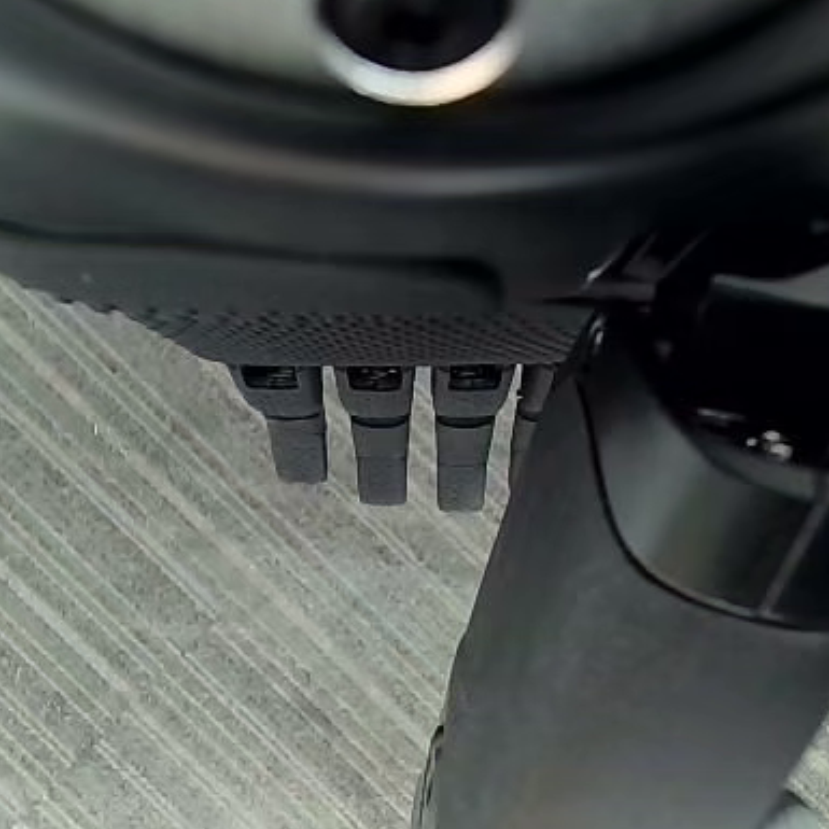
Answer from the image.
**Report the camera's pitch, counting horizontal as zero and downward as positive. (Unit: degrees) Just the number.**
82

